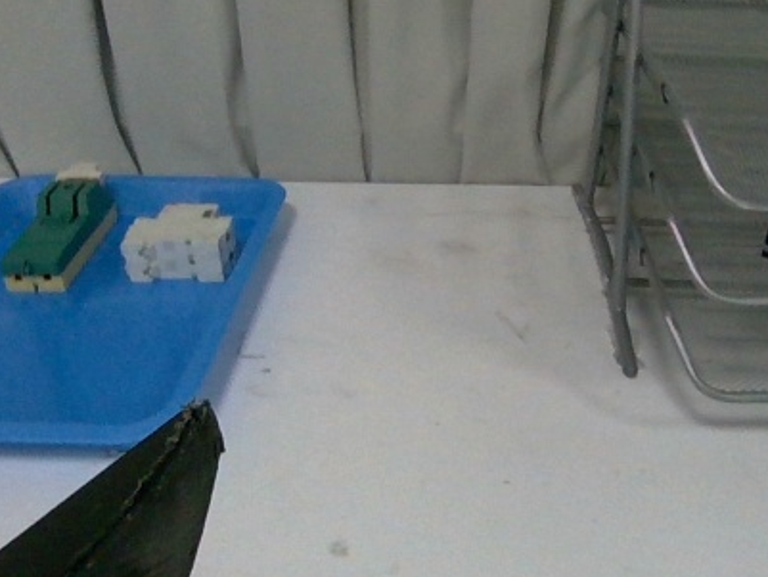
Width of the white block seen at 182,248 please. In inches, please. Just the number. 3.2
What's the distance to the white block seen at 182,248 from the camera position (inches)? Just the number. 22.8
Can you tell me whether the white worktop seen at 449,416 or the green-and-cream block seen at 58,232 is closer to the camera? white worktop
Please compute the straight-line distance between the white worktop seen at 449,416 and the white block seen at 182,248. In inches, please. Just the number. 9.9
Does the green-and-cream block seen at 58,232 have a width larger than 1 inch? yes
